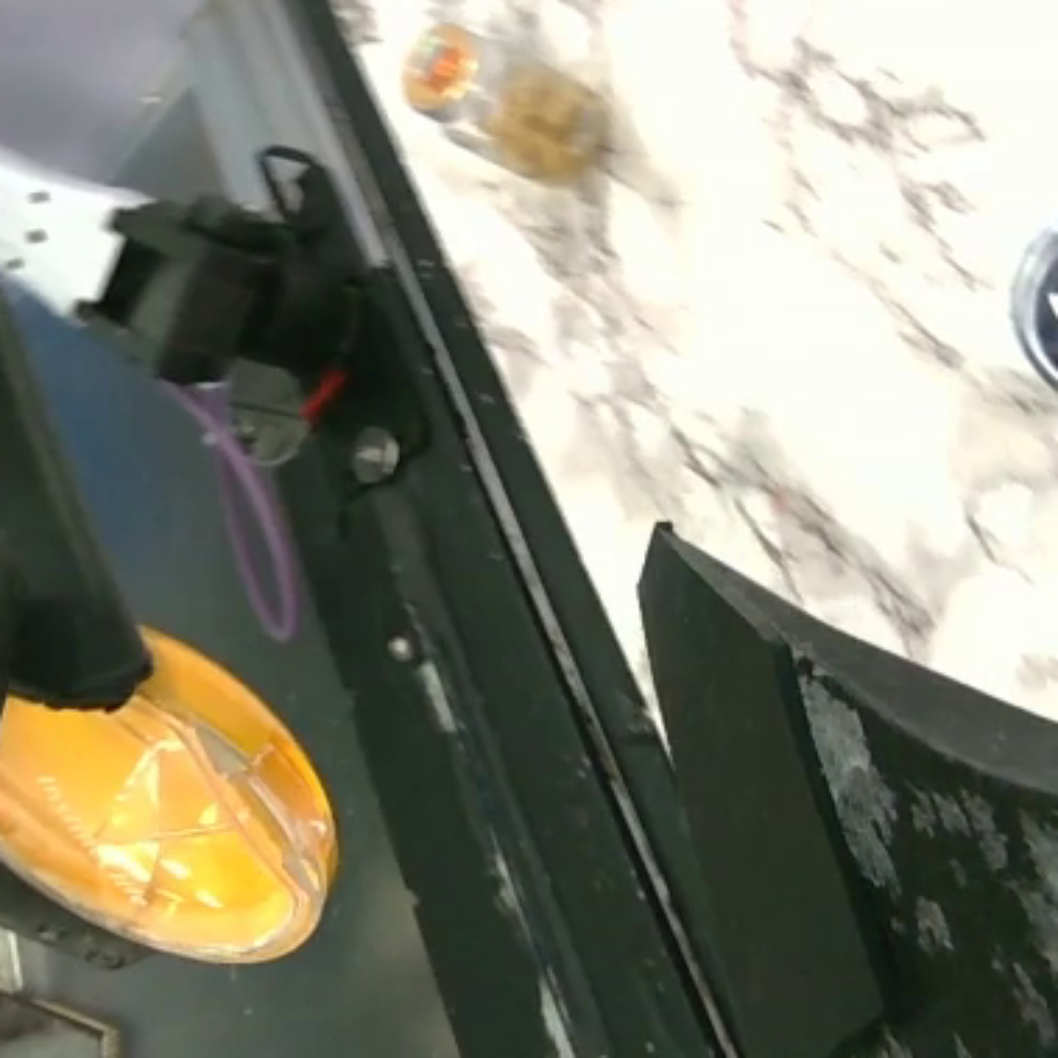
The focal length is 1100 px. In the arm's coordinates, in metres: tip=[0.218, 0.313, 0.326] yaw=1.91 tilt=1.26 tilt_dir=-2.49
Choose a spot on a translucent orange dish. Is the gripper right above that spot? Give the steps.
Translucent orange dish: at (171, 819)
Where the gripper would land: (993, 643)
Offset right in the picture ≈ -0.050 m
Offset up in the picture ≈ -0.036 m
Picture right, in the arm's axes = (cos(yaw), sin(yaw)) = (cos(1.91), sin(1.91)) = (-0.333, 0.943)
Picture up, in the arm's axes = (-sin(yaw), cos(yaw)) = (-0.943, -0.333)
Move = offset right × picture right + offset up × picture up = -0.050 × (-0.333, 0.943) + (-0.036) × (-0.943, -0.333) = (0.051, -0.035) m
Target = tip + move = (0.218, 0.313) + (0.051, -0.035) = (0.269, 0.278) m
Length of the move = √(0.051² + (-0.035)²) = 0.062 m
Lined up (within 0.02 m)? 0.062 ≥ 0.02, so no
